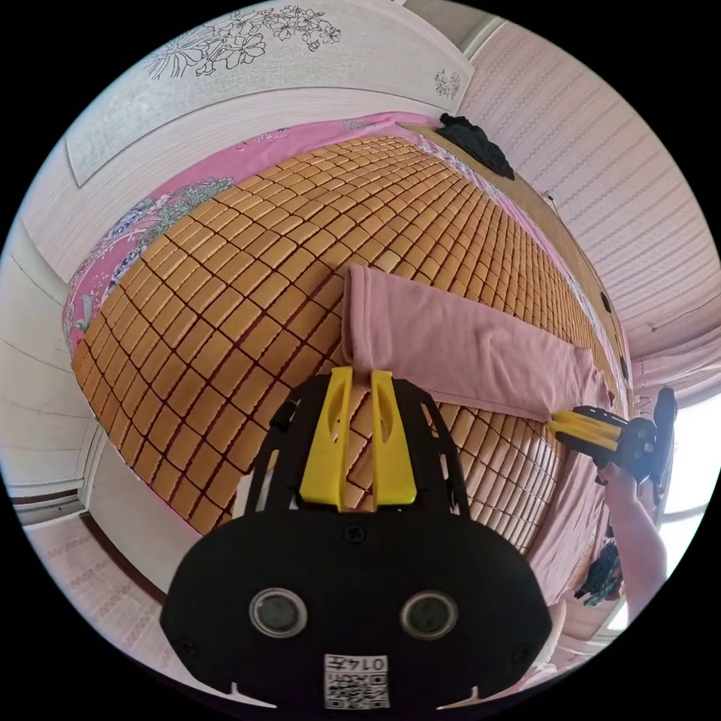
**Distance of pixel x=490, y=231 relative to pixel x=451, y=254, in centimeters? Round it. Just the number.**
21

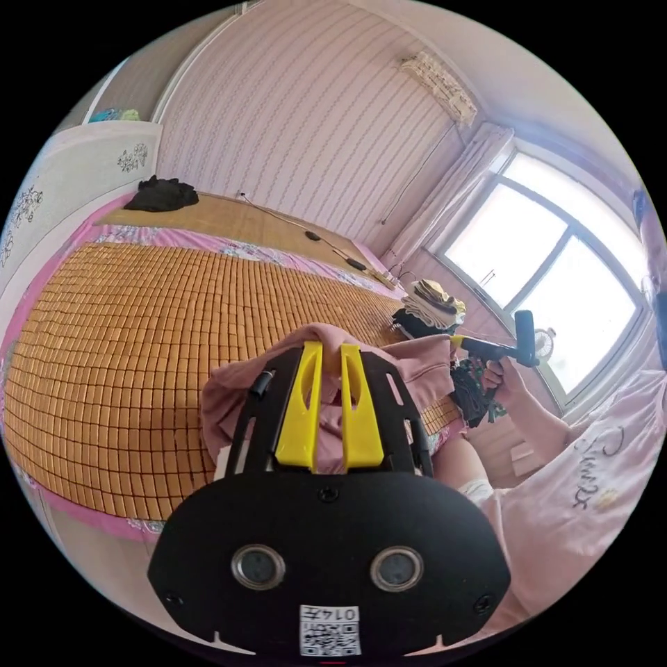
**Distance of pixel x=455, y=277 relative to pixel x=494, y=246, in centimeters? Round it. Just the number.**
59

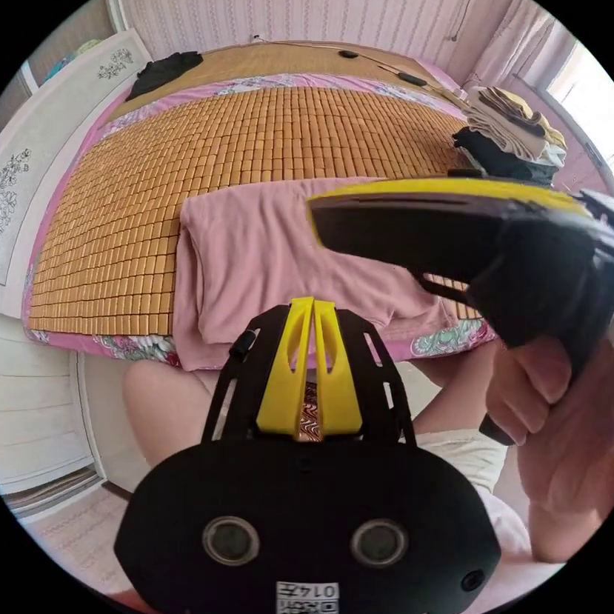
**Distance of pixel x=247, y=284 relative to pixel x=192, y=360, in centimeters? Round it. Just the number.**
17

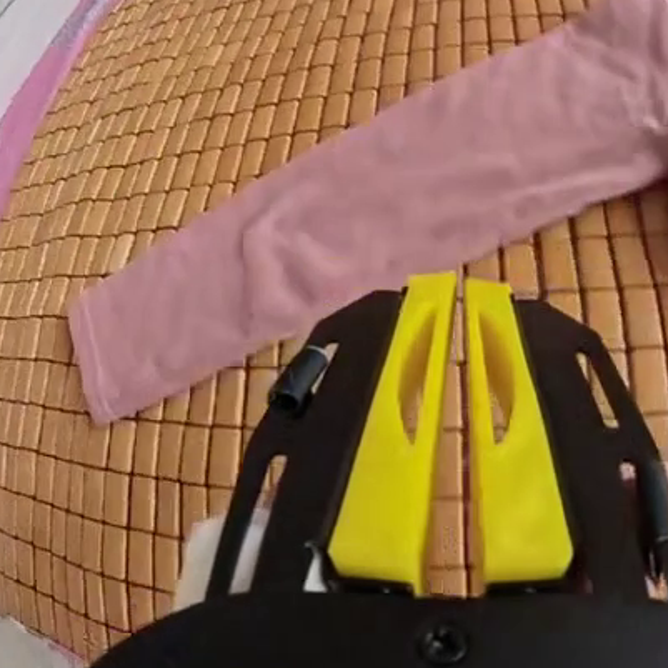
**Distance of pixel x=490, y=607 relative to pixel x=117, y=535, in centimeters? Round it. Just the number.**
34

